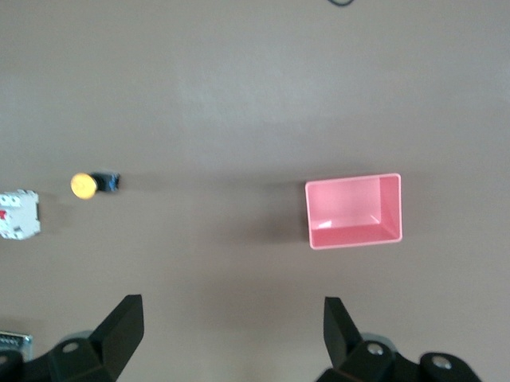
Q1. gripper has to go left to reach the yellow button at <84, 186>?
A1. Yes.

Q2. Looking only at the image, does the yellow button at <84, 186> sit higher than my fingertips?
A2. Yes.

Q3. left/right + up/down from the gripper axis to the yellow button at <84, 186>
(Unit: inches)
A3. Left 10.1 in, up 1.3 in.

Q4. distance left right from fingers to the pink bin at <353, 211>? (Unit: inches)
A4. Right 7.3 in.

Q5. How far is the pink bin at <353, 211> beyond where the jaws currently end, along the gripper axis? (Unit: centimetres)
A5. 37.9 cm.

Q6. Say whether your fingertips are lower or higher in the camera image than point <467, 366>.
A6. Higher.

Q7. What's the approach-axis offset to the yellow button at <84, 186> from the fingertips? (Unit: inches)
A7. 12.7 in.

